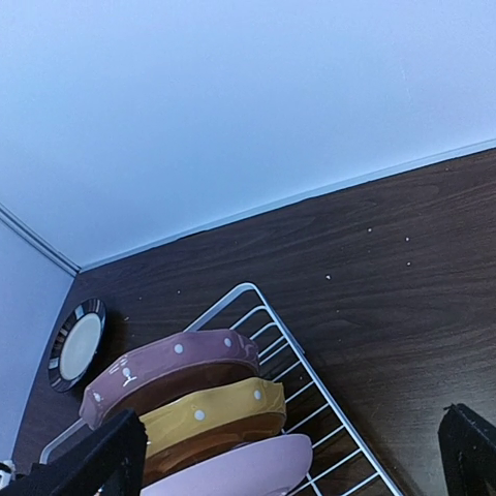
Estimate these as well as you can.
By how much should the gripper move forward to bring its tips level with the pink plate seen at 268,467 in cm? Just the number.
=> 5.9
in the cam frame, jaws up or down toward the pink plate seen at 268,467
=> down
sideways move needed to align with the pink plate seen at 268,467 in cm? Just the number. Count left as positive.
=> +1.5
